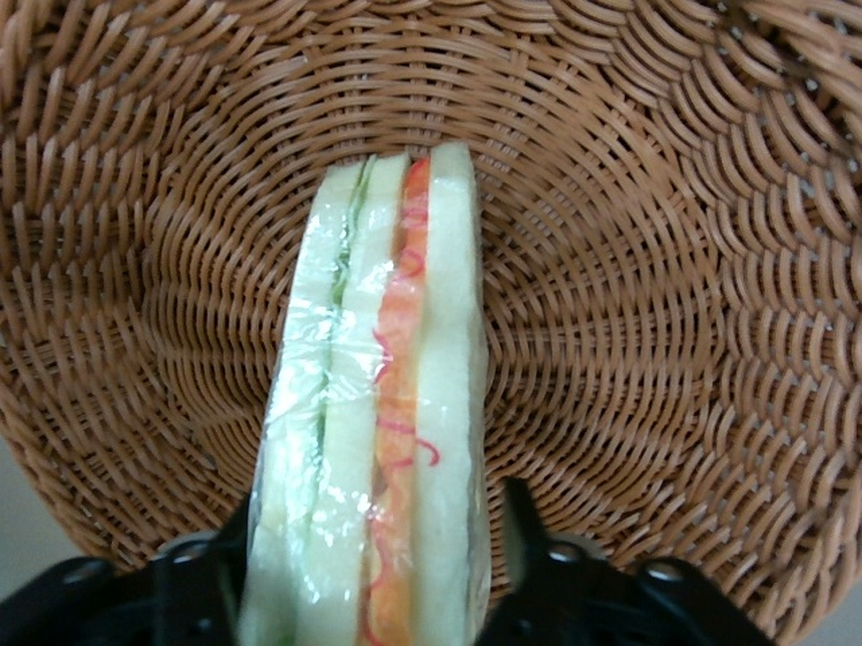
- whats the distance gripper tips -> the basket at (x=647, y=296)
A rough figure will do. Don't use digits.
- Ten centimetres.
- whats the distance gripper tips -> the sandwich at (x=384, y=404)
A rough figure will do. Don't use digits.
- Six centimetres.
